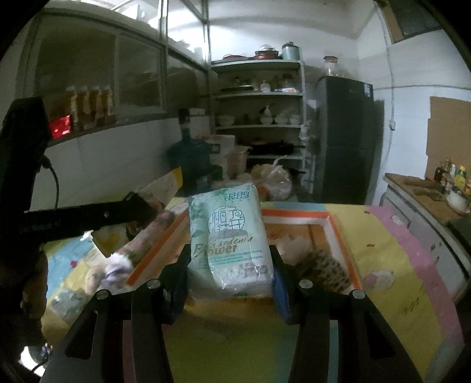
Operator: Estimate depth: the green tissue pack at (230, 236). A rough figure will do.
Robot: Somewhere near 10 centimetres.
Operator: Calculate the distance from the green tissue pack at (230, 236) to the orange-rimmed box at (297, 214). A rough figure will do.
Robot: Best guess: 26 centimetres.
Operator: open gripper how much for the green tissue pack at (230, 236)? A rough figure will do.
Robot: Probably around 5 centimetres.
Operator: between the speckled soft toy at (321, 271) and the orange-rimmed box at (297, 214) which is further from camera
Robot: The more distant is the orange-rimmed box.
